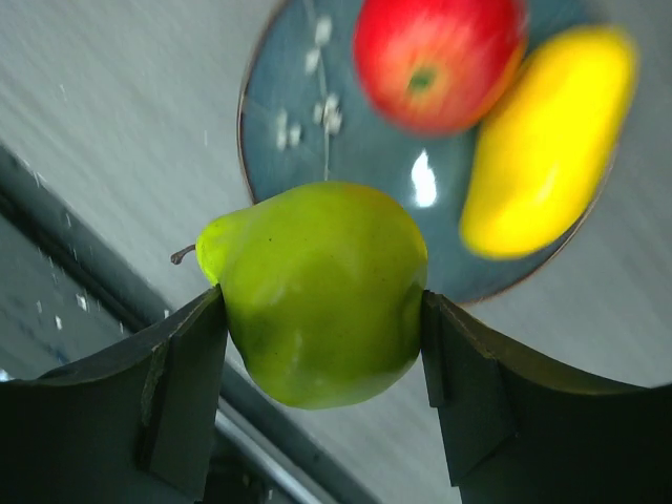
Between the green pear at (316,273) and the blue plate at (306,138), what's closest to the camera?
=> green pear
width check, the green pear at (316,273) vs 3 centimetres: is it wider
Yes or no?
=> Yes
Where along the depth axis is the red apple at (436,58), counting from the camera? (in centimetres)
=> 16.7
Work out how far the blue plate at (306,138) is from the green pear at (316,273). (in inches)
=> 6.1
